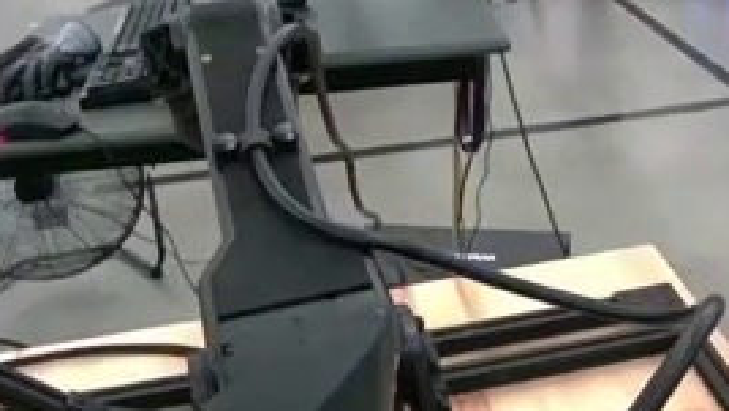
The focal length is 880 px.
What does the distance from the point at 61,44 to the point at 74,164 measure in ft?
0.93

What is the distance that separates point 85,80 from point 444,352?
31.13 inches

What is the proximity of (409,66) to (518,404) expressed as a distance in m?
0.55

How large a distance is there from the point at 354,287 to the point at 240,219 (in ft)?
0.17

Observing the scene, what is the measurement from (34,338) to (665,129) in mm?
2224

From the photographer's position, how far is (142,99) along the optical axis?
1287mm

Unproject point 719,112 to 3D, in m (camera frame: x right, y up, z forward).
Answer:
(1.389, 0.361, 3.289)

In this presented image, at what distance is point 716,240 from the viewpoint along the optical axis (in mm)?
2547

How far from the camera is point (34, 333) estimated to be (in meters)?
2.49

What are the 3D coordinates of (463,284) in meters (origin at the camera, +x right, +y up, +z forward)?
(0.108, -0.083, 0.932)

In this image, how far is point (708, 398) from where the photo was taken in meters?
0.74

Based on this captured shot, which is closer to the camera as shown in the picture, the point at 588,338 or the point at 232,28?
the point at 232,28

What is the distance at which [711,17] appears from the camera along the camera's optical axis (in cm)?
424.2

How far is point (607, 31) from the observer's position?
420.4 cm

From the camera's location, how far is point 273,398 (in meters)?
0.08

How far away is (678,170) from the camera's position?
2.94 m

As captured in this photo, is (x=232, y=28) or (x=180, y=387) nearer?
(x=232, y=28)

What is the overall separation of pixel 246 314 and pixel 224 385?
0.091ft

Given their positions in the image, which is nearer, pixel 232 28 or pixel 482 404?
pixel 232 28

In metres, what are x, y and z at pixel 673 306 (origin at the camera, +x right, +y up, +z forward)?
(0.298, -0.098, 0.820)

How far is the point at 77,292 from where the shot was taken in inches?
103.69
